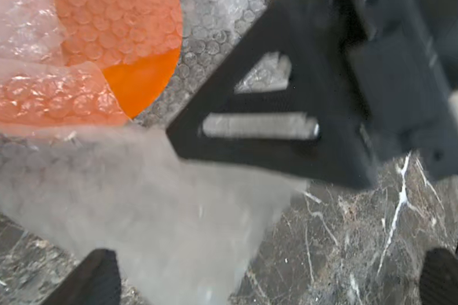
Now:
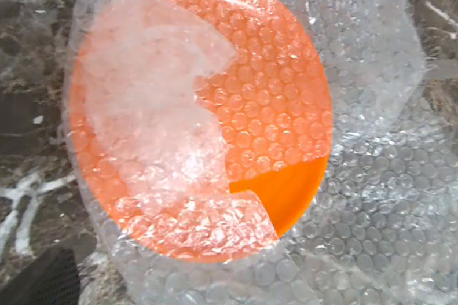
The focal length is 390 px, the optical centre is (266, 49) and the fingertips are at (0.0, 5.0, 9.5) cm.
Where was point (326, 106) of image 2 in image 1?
[174, 5]
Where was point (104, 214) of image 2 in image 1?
out of view
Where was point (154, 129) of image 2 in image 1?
out of view
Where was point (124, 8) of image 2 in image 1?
out of view
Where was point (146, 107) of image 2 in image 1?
out of view
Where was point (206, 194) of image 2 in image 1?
[41, 64]
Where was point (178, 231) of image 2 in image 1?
[11, 98]
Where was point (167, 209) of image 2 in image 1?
out of view
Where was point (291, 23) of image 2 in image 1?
out of view
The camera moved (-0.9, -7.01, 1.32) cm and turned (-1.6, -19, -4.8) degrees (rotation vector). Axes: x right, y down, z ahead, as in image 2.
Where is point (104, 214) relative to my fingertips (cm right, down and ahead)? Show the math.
Same point in image 1: out of view, so can't triangulate
Depth ≈ 17.9 cm
Right of the camera ≈ -7.5 cm
Down from the camera ≈ 7.1 cm
Offset = (right, down, depth) - fingertips = (-7.5, 7.1, 17.9) - (0.0, 5.0, 9.5) = (-7.5, 2.1, 8.4) cm
If I closed now, would that point be between the fingertips? no
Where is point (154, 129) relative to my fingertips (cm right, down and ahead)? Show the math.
Same point in image 1: out of view, so can't triangulate
Depth ≈ 18.5 cm
Right of the camera ≈ -5.3 cm
Down from the camera ≈ 3.5 cm
Offset = (right, down, depth) - fingertips = (-5.3, 3.5, 18.5) - (0.0, 5.0, 9.5) = (-5.3, -1.5, 9.0) cm
If I closed now, would that point be between the fingertips? no
